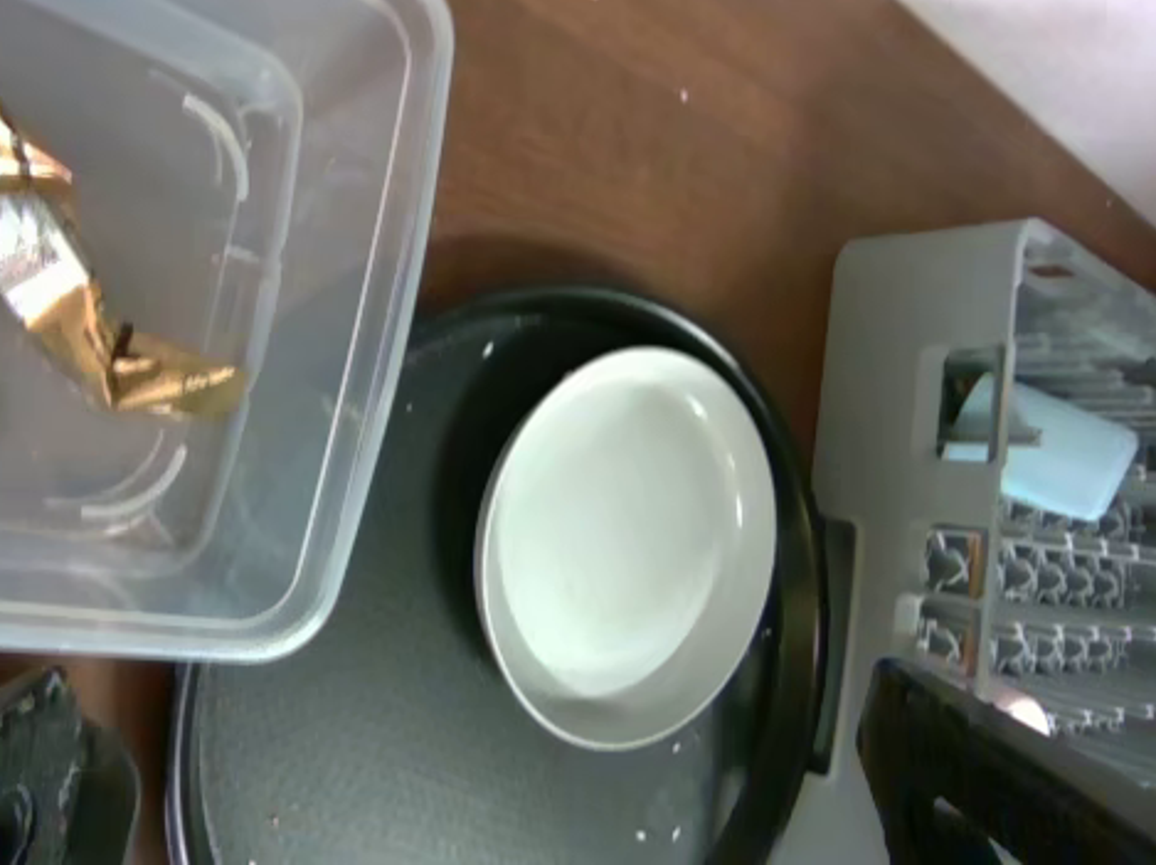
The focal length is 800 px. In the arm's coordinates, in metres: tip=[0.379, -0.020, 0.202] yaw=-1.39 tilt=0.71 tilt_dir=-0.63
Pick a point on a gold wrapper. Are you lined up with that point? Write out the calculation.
Gold wrapper: pixel (1, 178)
Spot straight below the gripper: (145, 523)
Gap right in the image: about -0.046 m
Gap up in the image: about 0.100 m
Image right, in the arm's axes = (cos(yaw), sin(yaw)) = (cos(-1.39), sin(-1.39)) = (0.180, -0.984)
Image up, in the arm's axes = (-sin(yaw), cos(yaw)) = (0.984, 0.180)
Move = gap right * image right + gap up * image up = -0.046 * (0.180, -0.984) + 0.100 * (0.984, 0.180) = (0.090, 0.063) m
Goal = tip + move = (0.379, -0.020) + (0.090, 0.063) = (0.469, 0.043) m
Distance to move = sqrt(0.090^2 + 0.063^2) = 0.110 m
Lined up (within 0.02 m)? 0.110 >= 0.02, so no
